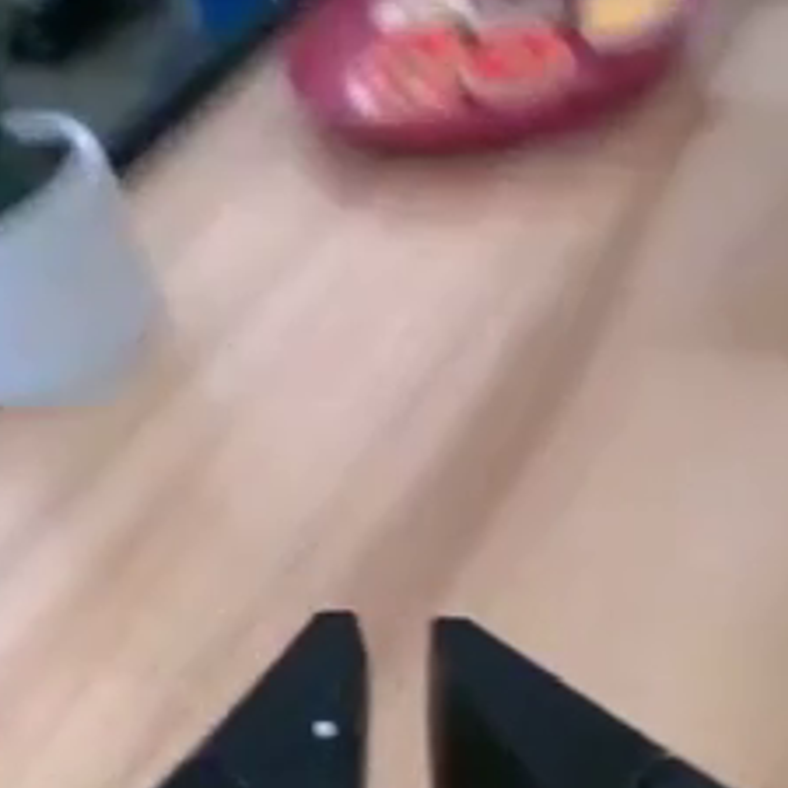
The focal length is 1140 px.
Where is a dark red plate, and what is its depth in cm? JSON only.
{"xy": [404, 89], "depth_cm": 52.2}
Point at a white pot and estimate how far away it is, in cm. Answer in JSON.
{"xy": [29, 295], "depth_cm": 42.4}
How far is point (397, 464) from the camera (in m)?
0.376
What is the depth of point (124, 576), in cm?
37.3
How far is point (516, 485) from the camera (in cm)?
35.6
